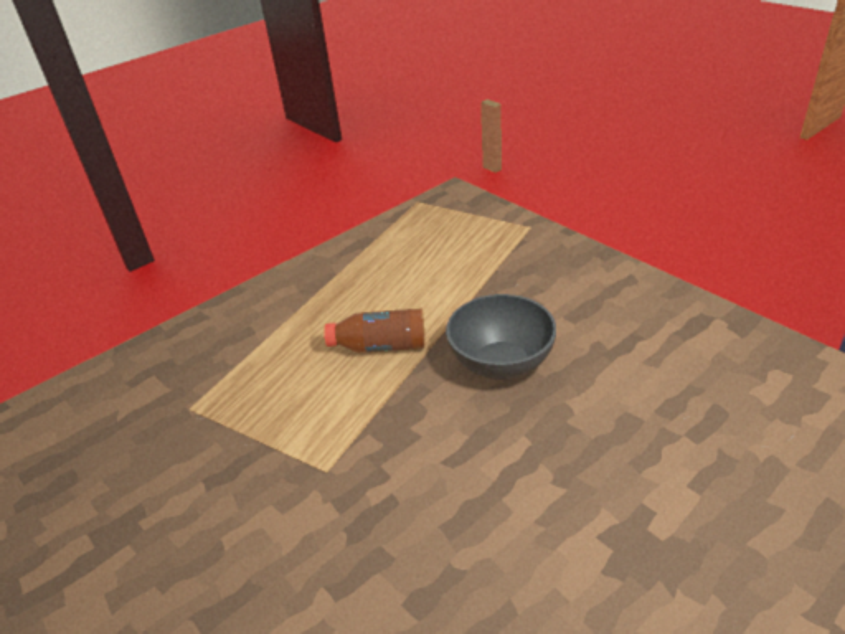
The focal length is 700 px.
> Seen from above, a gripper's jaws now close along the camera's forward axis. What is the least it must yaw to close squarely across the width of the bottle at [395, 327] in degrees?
0
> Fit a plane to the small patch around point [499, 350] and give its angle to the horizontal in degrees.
1
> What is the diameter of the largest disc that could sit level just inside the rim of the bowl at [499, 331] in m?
0.124
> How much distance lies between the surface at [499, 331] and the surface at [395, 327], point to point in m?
0.135
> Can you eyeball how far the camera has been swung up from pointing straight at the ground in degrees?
51
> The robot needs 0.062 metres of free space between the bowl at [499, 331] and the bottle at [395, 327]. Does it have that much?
Nope
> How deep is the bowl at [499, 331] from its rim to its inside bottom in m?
0.051
